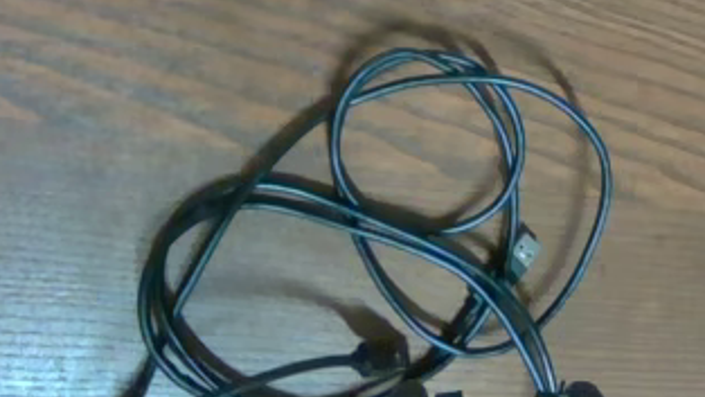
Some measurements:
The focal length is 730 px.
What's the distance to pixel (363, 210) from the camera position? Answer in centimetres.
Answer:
32.3
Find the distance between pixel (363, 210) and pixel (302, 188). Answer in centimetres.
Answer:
2.7
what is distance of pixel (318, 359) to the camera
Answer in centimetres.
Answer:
32.8
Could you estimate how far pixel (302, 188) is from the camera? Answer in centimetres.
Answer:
32.1
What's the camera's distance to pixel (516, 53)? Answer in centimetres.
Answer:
34.0
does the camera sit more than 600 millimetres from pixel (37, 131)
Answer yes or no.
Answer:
No.
